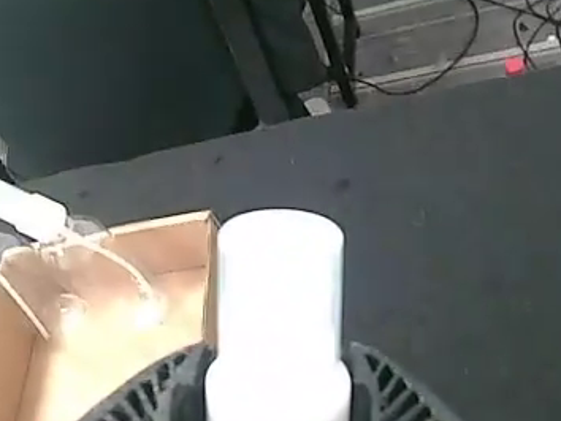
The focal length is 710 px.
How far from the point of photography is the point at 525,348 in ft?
1.218

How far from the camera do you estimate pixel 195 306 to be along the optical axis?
0.463 metres

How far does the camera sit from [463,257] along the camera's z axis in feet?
1.358

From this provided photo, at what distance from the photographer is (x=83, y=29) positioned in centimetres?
71.0

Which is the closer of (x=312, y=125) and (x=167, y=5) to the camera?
(x=312, y=125)

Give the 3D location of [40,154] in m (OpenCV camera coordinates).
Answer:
(-0.281, -0.065, 0.862)

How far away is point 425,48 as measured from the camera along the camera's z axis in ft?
4.714

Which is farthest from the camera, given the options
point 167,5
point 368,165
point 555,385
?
point 167,5

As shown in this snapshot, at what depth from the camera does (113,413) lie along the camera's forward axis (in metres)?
0.110

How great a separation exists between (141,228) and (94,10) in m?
0.341

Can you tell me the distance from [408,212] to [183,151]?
193 millimetres

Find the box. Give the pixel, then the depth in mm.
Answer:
[81,366], 469 mm

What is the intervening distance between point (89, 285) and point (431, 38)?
1136 millimetres

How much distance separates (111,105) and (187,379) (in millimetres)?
703

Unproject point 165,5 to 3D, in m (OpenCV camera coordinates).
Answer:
(-0.107, -0.191, 0.690)

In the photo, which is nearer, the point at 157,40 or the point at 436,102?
the point at 436,102

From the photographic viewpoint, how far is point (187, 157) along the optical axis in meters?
0.545

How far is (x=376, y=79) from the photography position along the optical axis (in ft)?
4.706
